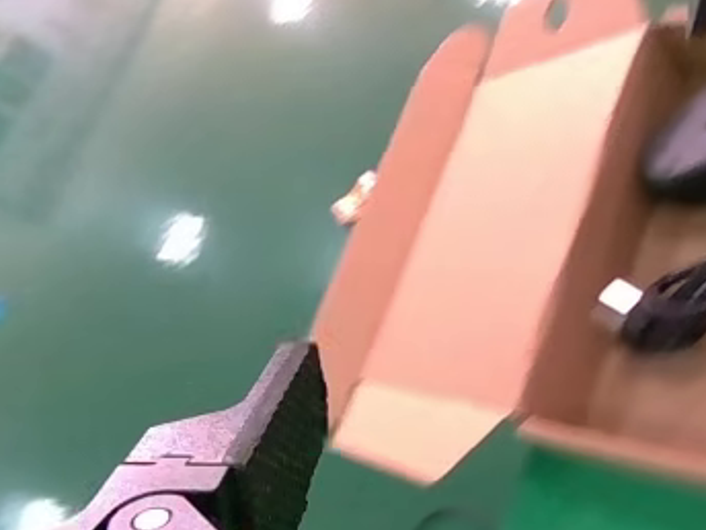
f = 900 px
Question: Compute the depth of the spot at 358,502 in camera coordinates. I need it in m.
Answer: 1.437 m

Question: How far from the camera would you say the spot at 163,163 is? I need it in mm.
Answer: 2308 mm

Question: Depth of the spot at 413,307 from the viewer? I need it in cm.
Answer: 55.8 cm

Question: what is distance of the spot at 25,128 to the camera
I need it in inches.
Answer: 112.0 in

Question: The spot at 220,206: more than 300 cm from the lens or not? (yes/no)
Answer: No

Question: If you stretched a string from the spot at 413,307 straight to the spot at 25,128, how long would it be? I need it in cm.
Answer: 250.6 cm

